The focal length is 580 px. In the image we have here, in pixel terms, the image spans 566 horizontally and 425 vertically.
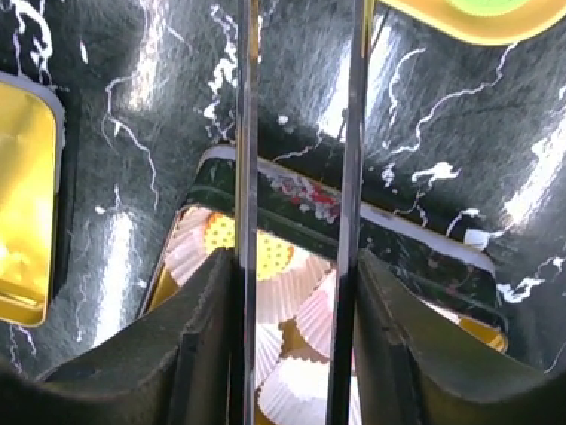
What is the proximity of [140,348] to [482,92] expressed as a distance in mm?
221

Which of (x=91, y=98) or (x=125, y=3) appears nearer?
(x=125, y=3)

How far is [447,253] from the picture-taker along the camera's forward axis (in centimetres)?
30.1

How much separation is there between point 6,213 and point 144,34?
0.152 metres

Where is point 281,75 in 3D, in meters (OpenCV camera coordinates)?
(-0.001, -0.065, 0.272)

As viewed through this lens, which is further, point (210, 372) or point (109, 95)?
point (109, 95)

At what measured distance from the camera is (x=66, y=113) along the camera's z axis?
304mm

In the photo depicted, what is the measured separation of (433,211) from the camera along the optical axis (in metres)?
0.303

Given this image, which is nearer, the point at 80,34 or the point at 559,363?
the point at 80,34

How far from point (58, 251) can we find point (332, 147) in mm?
187

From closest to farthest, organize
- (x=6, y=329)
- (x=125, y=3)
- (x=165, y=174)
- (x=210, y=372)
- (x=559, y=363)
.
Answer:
(x=210, y=372), (x=125, y=3), (x=165, y=174), (x=559, y=363), (x=6, y=329)

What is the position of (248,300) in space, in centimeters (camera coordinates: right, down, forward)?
(-0.8, 2.0, 13.5)

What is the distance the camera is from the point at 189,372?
0.077m

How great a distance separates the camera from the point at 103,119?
30.3 centimetres

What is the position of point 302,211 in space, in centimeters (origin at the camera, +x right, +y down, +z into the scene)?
(0.9, -0.1, 27.7)

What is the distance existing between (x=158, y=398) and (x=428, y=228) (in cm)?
26.3

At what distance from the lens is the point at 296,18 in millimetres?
256

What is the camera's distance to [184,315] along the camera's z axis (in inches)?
3.87

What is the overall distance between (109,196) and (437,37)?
197 millimetres

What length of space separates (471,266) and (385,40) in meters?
0.125

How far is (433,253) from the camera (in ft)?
0.971

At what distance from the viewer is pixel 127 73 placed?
0.285m

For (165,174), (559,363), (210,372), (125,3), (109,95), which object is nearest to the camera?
(210,372)
